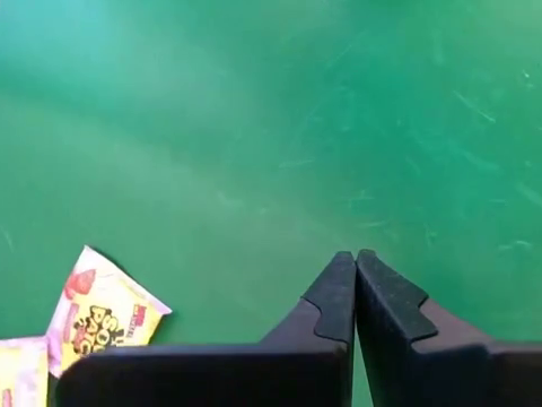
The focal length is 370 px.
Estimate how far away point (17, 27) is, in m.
0.307
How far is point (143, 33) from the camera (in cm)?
26.9
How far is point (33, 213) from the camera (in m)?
0.264
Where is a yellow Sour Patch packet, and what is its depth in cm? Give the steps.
Location: (107, 314)
Edges: (56, 375), (129, 277)
Apparent size = sqrt((129 - 56)^2 + (375 - 277)^2) = 122 px
True size ≈ 7.7 cm
Depth = focal length * true size / apparent size = 370 * 7.7 / 122 = 23.4 cm
